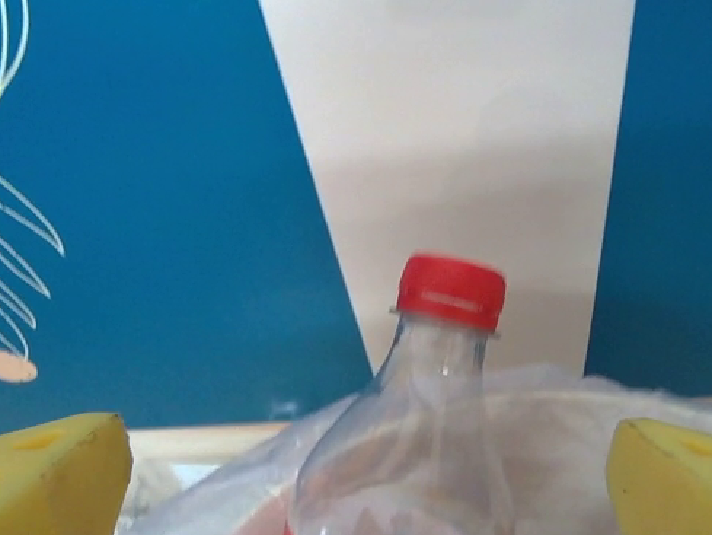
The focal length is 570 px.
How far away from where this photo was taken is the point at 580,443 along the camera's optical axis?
18.8 cm

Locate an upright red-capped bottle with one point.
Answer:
(421,371)

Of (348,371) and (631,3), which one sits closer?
(631,3)

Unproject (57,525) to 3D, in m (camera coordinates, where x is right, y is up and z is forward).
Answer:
(-0.040, -0.034, 0.078)

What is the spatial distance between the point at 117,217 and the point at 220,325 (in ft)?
0.285

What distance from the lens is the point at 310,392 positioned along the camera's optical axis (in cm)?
36.8

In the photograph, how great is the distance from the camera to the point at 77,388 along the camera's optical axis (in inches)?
14.85

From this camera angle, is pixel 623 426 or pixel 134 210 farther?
pixel 134 210

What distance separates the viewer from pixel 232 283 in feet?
0.966

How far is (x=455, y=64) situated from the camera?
0.201m

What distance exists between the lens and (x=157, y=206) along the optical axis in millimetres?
258

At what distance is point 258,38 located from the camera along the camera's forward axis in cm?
19.8

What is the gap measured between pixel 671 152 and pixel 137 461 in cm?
42.4

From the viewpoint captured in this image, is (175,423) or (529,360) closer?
(529,360)

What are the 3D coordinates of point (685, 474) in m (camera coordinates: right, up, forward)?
(0.042, -0.027, 0.074)

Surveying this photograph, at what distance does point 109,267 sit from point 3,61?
111mm

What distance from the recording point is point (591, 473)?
189 millimetres

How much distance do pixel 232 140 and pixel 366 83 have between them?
6.0 cm
